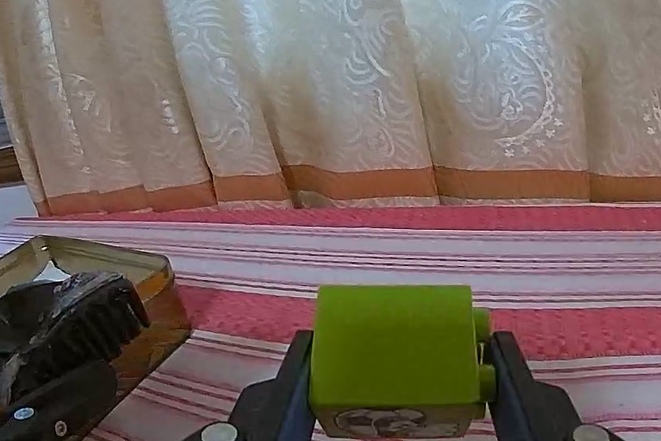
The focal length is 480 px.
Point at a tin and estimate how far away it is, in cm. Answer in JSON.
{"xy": [160, 283], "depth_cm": 26.8}
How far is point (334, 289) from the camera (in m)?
0.115
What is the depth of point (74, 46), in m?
0.439
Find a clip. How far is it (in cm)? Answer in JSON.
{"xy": [67, 315], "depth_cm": 13.7}
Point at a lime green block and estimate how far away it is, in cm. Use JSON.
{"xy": [395, 346], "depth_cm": 10.6}
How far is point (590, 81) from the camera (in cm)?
41.4
